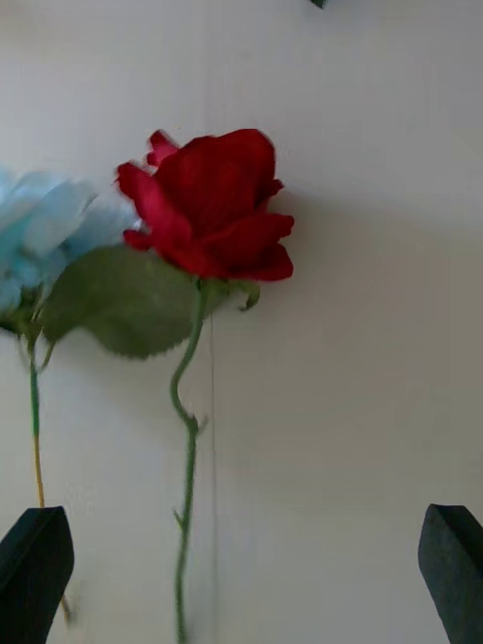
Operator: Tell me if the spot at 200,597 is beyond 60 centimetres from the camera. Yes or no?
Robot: no
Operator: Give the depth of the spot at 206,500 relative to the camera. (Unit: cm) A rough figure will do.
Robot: 25 centimetres
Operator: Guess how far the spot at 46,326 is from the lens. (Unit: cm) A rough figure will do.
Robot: 24 centimetres
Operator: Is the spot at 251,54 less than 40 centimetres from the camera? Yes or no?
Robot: yes
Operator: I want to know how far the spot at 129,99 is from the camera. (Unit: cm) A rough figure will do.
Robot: 25 centimetres
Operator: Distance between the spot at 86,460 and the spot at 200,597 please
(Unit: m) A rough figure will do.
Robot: 0.12 metres
